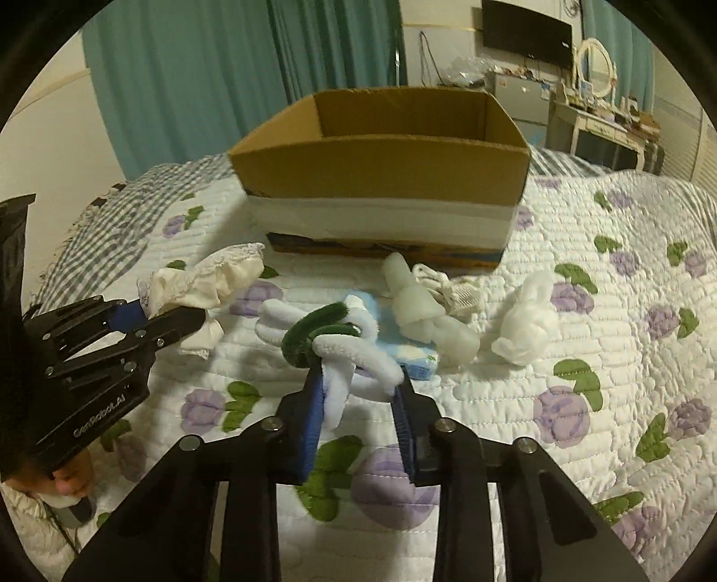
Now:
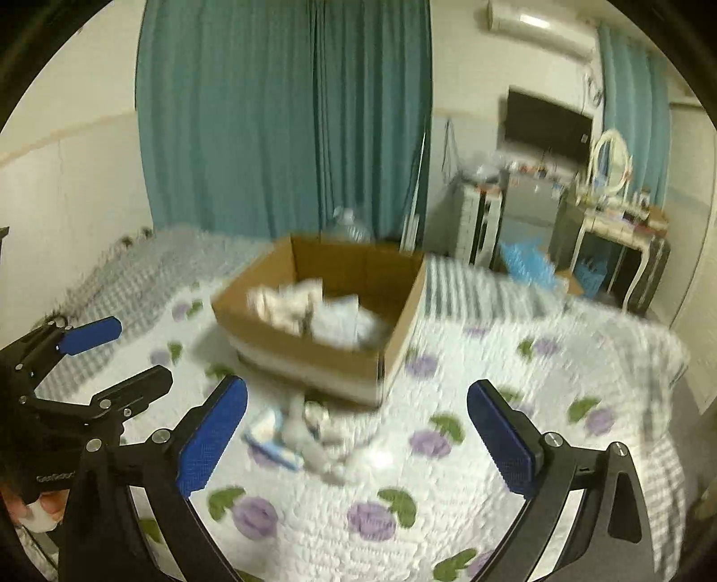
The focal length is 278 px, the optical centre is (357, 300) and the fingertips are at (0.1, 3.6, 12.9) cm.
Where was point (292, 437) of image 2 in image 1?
[417, 317]
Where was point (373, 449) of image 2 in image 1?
[530, 306]
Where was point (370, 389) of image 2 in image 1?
[500, 221]
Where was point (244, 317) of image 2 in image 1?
[294, 146]
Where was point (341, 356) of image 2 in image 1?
[464, 158]
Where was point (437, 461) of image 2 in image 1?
[589, 317]
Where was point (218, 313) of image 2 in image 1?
[245, 167]
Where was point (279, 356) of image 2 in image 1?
[355, 198]
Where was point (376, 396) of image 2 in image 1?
[507, 233]
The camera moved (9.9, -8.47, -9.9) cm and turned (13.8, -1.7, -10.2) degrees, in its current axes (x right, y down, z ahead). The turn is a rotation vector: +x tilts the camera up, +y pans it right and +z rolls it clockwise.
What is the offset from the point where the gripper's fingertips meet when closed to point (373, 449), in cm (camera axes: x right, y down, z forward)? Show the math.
In image 1: (530, 306)
Lens distortion: too large to triangulate
Estimated depth ≈ 26.8 cm
Right of the camera ≈ 1.7 cm
Down from the camera ≈ 15.9 cm
Offset = (right, down, depth) - fingertips = (1.7, 15.9, 26.8) - (0.1, 3.6, 12.9) = (1.6, 12.3, 13.9) cm
Between the fingers? no
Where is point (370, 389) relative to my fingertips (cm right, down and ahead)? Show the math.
In image 1: (500, 221)
Lens distortion: too large to triangulate
Estimated depth ≈ 27.2 cm
Right of the camera ≈ 1.3 cm
Down from the camera ≈ 9.0 cm
Offset = (right, down, depth) - fingertips = (1.3, 9.0, 27.2) - (0.1, 3.6, 12.9) = (1.2, 5.4, 14.3) cm
Between the fingers? no
